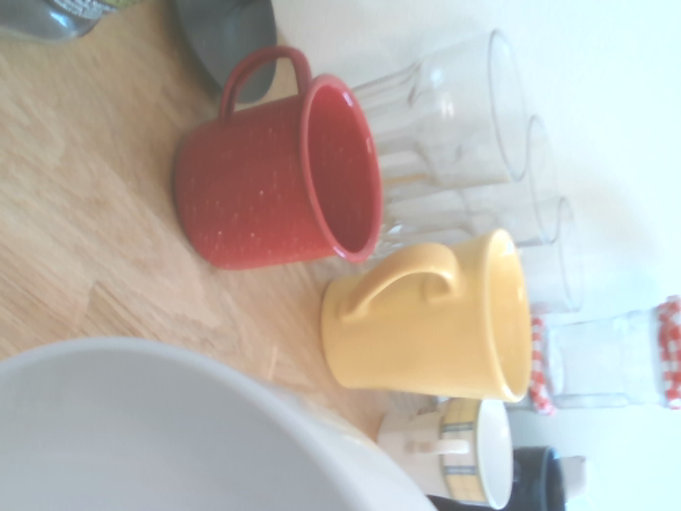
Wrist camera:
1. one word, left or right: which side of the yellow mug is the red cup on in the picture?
left
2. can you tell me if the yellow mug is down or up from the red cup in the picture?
down
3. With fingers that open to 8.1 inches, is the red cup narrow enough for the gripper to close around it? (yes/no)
yes
